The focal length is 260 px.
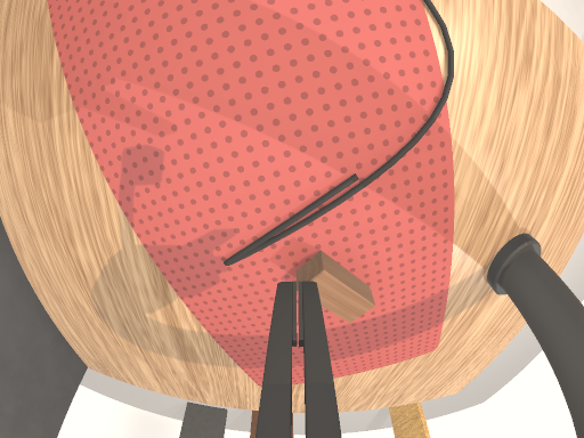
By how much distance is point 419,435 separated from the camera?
159.6 centimetres

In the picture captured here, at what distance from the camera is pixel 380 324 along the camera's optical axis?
11.66 inches

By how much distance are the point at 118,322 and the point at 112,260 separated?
0.446 feet

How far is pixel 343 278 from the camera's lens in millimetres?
228

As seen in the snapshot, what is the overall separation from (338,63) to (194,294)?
0.881 ft

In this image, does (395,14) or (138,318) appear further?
(138,318)

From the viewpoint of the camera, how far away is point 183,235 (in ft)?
0.757

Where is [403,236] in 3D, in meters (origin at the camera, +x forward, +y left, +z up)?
(0.231, -0.107, -0.017)

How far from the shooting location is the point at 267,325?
0.962 feet

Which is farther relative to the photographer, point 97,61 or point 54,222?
point 54,222

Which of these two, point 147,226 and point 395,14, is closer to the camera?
point 395,14

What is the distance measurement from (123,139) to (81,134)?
0.181 feet

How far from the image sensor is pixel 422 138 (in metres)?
0.186

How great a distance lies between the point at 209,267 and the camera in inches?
9.81

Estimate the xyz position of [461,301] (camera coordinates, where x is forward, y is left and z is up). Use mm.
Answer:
(284, -230, -112)

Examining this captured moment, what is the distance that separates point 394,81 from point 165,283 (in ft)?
0.983

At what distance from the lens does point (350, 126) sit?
183 millimetres
